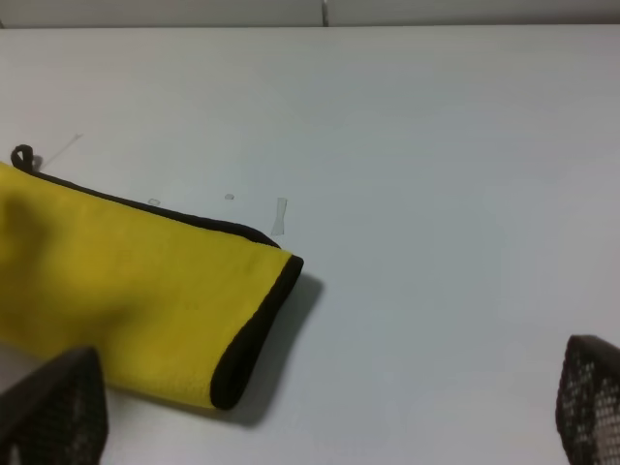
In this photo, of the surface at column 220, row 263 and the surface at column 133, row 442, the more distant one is the surface at column 220, row 263.
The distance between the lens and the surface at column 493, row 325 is 39.5 cm.
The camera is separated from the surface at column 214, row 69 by 61.1 cm.
